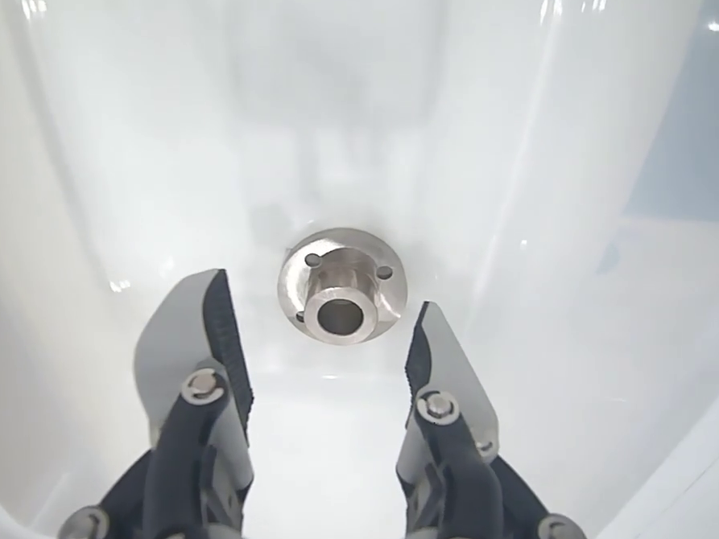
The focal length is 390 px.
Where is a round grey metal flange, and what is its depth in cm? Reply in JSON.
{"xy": [343, 290], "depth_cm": 14.6}
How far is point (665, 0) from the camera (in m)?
0.104
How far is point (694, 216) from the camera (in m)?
0.143
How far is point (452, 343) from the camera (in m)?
0.113
